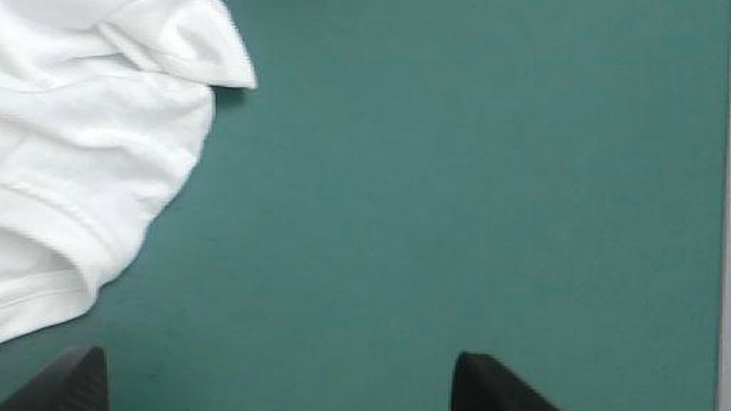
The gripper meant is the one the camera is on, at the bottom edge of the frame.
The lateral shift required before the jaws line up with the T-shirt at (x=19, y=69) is 13 cm to the left.
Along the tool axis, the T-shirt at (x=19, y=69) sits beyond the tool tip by 26 cm.
